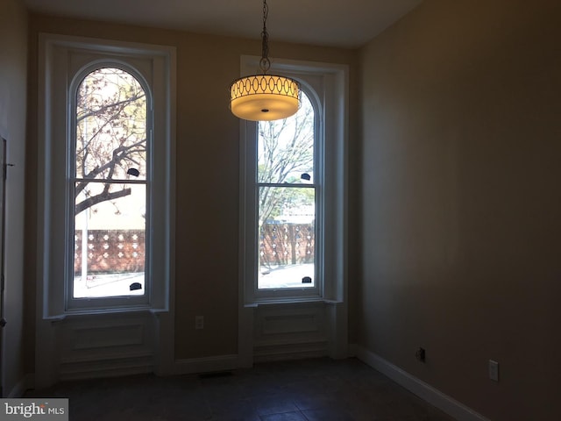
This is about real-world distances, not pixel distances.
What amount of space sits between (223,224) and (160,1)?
5.88 feet

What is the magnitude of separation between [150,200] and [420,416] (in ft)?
8.68

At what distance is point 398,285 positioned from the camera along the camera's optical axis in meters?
3.58

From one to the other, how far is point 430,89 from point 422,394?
86.5 inches

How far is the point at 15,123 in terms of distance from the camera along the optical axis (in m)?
3.11

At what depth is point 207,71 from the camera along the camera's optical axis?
12.6ft

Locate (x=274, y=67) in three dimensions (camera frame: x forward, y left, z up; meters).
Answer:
(4.05, 0.05, 1.30)

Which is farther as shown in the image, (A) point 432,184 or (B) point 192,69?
(B) point 192,69

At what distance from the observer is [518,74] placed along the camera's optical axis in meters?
2.49

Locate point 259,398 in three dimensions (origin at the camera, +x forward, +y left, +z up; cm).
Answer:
(326, 15, -137)

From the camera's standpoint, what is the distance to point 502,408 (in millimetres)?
2578

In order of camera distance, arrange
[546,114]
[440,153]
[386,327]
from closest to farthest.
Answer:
[546,114], [440,153], [386,327]

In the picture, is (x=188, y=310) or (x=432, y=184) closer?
(x=432, y=184)

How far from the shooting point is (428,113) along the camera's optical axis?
128 inches

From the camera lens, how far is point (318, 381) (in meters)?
3.58

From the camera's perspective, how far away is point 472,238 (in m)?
2.80

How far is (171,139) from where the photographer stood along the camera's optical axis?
148 inches

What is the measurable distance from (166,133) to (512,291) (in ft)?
9.33

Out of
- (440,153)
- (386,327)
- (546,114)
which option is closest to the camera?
(546,114)

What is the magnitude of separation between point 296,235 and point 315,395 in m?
1.45

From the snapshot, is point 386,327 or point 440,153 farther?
point 386,327

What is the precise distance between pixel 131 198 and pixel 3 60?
138 centimetres

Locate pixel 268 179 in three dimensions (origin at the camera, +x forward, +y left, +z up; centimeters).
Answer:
(416, 11, 29)
